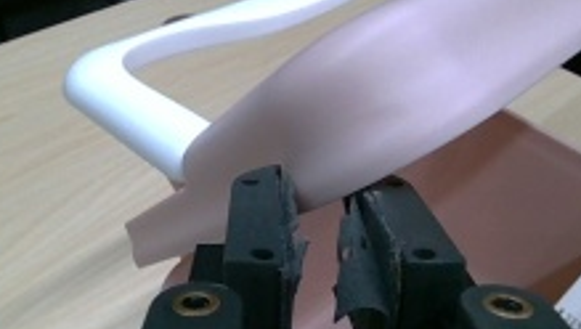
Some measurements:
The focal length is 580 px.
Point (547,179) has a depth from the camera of 30.9 centimeters.
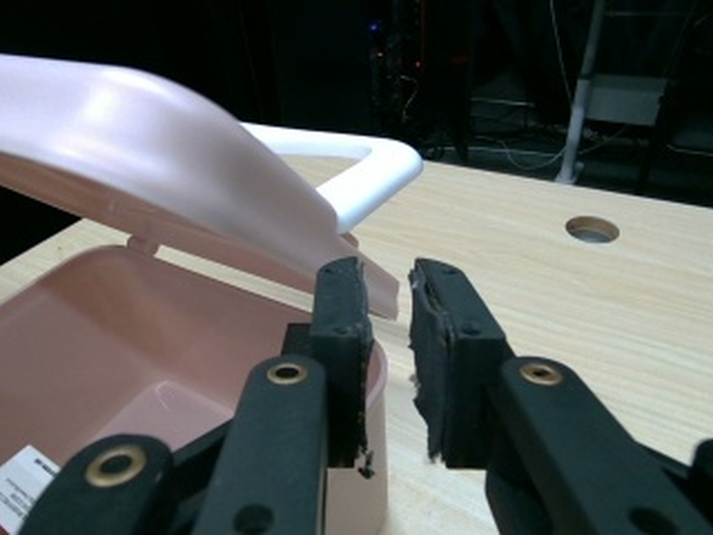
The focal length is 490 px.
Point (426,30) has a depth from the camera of 189.2 centimeters.
